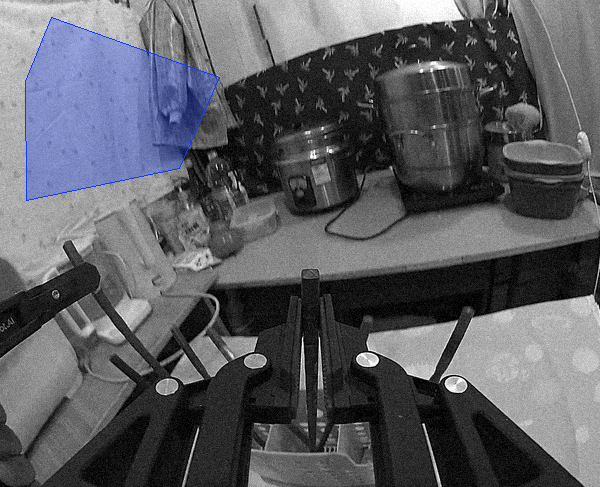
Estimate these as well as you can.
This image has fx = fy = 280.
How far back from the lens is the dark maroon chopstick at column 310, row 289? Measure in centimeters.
11.2 centimetres
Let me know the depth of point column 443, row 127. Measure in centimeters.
56.2 centimetres
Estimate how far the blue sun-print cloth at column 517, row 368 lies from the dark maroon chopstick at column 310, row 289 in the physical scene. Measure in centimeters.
35.8 centimetres
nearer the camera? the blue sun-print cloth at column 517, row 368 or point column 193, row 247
the blue sun-print cloth at column 517, row 368
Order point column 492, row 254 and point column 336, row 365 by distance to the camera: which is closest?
point column 336, row 365
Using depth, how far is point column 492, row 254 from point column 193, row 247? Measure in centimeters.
80.1 centimetres
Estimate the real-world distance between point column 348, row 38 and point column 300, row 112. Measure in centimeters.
36.9 centimetres
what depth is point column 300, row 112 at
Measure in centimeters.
99.4 centimetres
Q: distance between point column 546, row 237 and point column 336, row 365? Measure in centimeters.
60.8 centimetres
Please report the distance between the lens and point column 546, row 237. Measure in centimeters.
42.6 centimetres
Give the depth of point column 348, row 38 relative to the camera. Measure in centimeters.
89.2 centimetres
